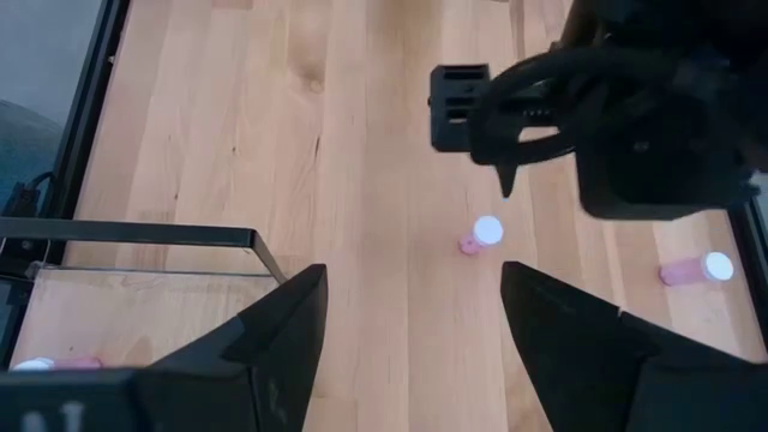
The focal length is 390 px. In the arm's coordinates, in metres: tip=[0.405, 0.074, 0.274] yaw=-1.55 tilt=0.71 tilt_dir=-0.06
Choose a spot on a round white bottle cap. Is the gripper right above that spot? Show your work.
Round white bottle cap: pixel (489, 229)
Going straight down, the gripper lands at: (375, 335)
Error right in the picture ≈ 0.098 m
Error up in the picture ≈ 0.088 m
Picture right, in the arm's axes = (cos(yaw), sin(yaw)) = (cos(-1.55), sin(-1.55)) = (0.021, -1.000)
Picture up, in the arm's axes = (-sin(yaw), cos(yaw)) = (1.000, 0.021)
Move = error right × picture right + error up × picture up = 0.098 × (0.021, -1.000) + 0.088 × (1.000, 0.021) = (0.090, -0.096) m
Goal = tip + move = (0.405, 0.074) + (0.090, -0.096) = (0.495, -0.022) m
Length of the move = √(0.090² + (-0.096)²) = 0.132 m
Lined up (within 0.02 m)? 0.132 ≥ 0.02, so no
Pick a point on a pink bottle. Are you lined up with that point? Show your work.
Pink bottle: pixel (711, 268)
Going straight down, the gripper lands at: (375, 335)
Error right in the picture ≈ 0.310 m
Error up in the picture ≈ 0.060 m
Picture right, in the arm's axes = (cos(yaw), sin(yaw)) = (cos(-1.55), sin(-1.55)) = (0.021, -1.000)
Picture up, in the arm's axes = (-sin(yaw), cos(yaw)) = (1.000, 0.021)
Move = error right × picture right + error up × picture up = 0.310 × (0.021, -1.000) + 0.060 × (1.000, 0.021) = (0.067, -0.309) m
Goal = tip + move = (0.405, 0.074) + (0.067, -0.309) = (0.472, -0.235) m
Length of the move = √(0.067² + (-0.309)²) = 0.316 m
Lined up (within 0.02 m)? 0.316 ≥ 0.02, so no
